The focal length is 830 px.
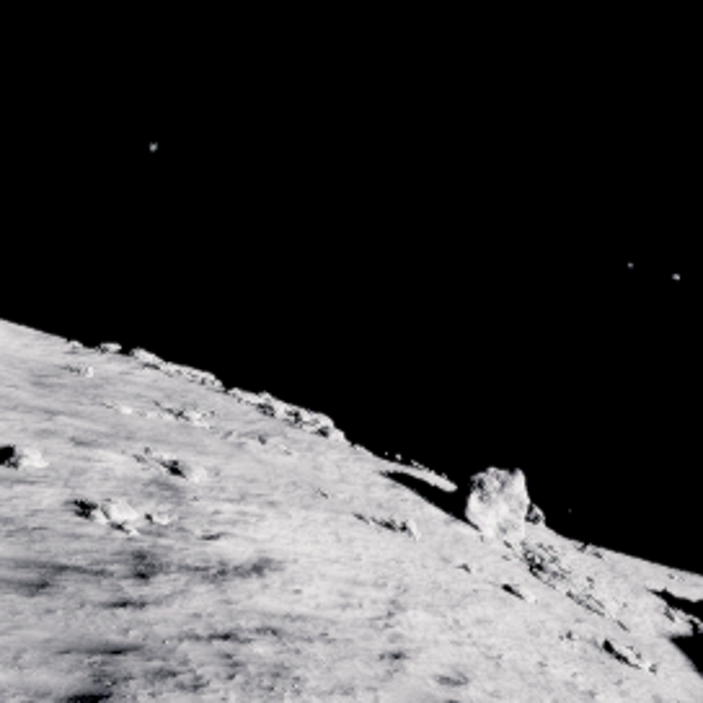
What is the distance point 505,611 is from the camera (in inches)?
857

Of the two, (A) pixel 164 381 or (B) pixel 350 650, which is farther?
(A) pixel 164 381

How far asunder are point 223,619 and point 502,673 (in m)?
5.34

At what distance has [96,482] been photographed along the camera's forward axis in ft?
62.0

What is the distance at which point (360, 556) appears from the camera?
68.6 feet

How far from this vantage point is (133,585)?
11652 millimetres

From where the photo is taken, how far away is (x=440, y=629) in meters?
15.8

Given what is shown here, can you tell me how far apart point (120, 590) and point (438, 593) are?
36.9ft

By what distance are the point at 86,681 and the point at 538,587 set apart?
2402 centimetres

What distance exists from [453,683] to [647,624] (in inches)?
931

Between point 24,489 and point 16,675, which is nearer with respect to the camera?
point 16,675

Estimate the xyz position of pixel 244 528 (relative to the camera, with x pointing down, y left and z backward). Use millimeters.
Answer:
(4321, 2537, -19356)

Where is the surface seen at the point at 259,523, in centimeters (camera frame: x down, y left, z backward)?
(445, 230, -2050)

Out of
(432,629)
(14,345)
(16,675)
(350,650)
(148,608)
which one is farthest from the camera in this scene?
(14,345)

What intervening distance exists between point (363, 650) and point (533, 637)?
32.5ft

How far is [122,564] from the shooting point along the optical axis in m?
12.9

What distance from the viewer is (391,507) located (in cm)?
3101

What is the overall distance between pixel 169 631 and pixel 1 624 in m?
1.98

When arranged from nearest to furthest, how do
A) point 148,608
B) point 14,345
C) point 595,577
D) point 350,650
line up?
point 148,608 < point 350,650 < point 595,577 < point 14,345

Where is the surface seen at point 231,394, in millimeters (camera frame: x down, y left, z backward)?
(2623, 6124, -43579)

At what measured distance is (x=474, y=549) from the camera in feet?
97.9

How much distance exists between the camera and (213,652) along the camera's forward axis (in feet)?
28.7
